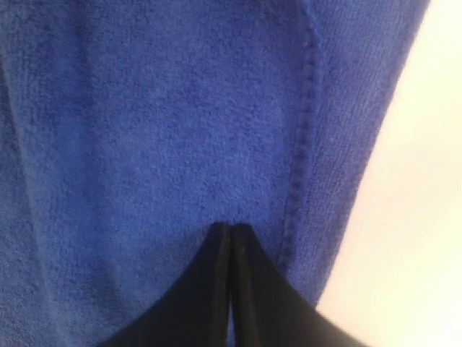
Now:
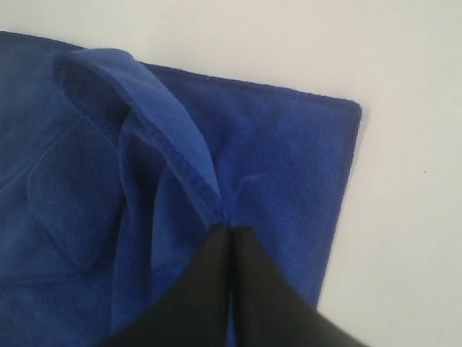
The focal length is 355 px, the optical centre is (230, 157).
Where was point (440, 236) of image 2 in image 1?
out of view
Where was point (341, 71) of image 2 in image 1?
out of view
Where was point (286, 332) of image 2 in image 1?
on the gripper
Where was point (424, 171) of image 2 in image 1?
out of view
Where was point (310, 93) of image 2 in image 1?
out of view
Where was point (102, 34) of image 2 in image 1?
out of view
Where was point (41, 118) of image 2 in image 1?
out of view
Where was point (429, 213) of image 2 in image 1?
out of view
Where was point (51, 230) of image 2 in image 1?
out of view
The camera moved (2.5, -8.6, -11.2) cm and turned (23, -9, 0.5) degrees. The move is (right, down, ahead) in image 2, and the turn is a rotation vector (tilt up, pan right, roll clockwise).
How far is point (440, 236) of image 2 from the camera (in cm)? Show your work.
Match in image 1: out of view, so can't triangulate
Estimated depth ≈ 20.3 cm
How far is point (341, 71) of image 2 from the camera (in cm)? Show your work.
Match in image 1: out of view, so can't triangulate
Estimated depth ≈ 22.8 cm
